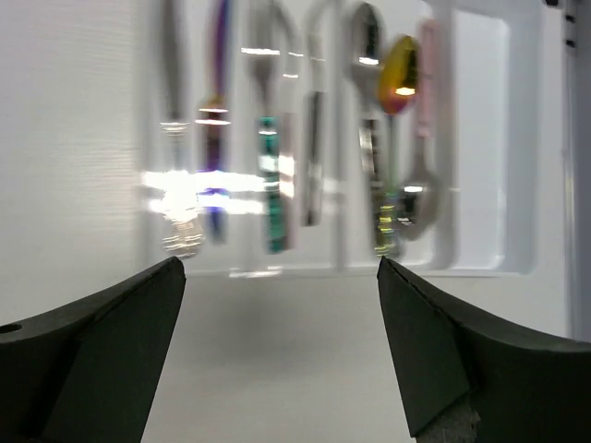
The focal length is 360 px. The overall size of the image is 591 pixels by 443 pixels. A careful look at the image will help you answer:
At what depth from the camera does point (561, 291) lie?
39.4 cm

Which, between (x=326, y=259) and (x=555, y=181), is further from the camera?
(x=555, y=181)

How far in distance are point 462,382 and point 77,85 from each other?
1.071 ft

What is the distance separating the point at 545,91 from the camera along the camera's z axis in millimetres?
390

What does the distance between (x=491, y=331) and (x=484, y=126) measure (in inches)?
13.85

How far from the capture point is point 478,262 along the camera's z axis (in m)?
0.365

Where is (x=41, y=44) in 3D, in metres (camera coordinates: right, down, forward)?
(-0.197, -0.141, 0.276)

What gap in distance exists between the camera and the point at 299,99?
32.0 centimetres

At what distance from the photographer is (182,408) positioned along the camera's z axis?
0.300 metres

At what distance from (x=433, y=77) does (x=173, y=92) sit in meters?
0.244

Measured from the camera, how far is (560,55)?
39.6cm

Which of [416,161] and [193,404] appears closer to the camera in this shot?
[193,404]

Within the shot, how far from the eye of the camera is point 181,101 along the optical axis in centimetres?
29.7

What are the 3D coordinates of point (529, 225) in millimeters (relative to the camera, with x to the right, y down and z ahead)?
(232, -1, 356)

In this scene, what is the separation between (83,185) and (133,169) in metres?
0.039

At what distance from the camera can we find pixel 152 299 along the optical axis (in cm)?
11.7
